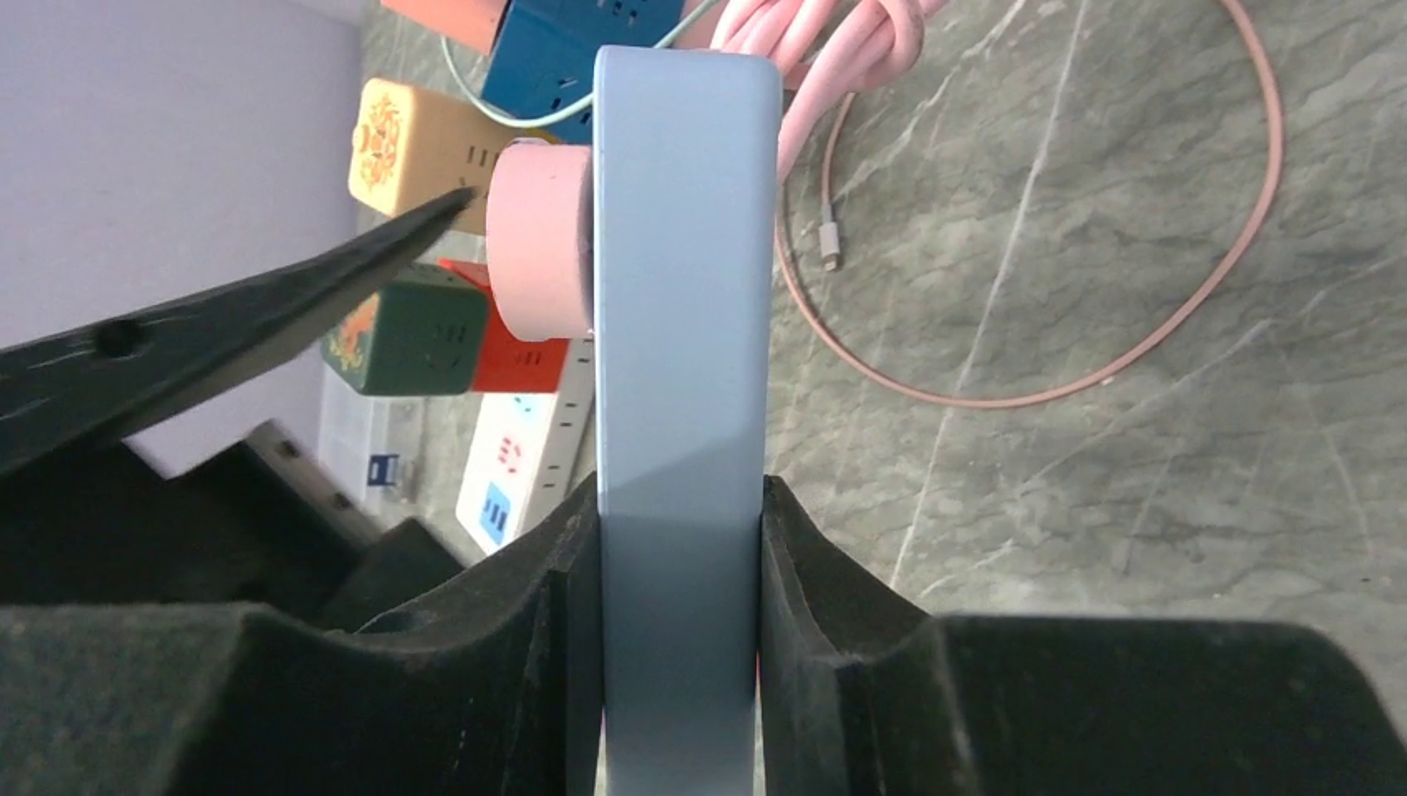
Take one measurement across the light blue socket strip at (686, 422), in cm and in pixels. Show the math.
Actual size ~ 2.6 cm
Endpoints: (598, 420), (764, 424)
Apparent size = sqrt((764 - 598)**2 + (424 - 420)**2) = 166 px
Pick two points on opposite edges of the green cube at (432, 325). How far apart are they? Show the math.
Actual size ~ 7.1 cm
Endpoints: (366, 393), (473, 285)
Apparent size = sqrt((473 - 366)**2 + (393 - 285)**2) = 152 px
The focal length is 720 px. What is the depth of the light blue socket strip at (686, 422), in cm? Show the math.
Distance from the camera = focal length * actual size / apparent size = 720 * 2.6 / 166 = 11.3 cm
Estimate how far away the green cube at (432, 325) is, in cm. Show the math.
Distance from the camera = focal length * actual size / apparent size = 720 * 7.1 / 152 = 33.6 cm
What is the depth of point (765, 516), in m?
0.113
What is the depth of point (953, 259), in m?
0.282
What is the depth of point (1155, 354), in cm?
23.1
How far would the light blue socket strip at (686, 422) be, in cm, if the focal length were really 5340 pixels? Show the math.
Distance from the camera = focal length * actual size / apparent size = 5340 * 2.6 / 166 = 83.6 cm
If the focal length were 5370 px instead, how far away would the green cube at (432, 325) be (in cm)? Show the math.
Distance from the camera = focal length * actual size / apparent size = 5370 * 7.1 / 152 = 250.8 cm
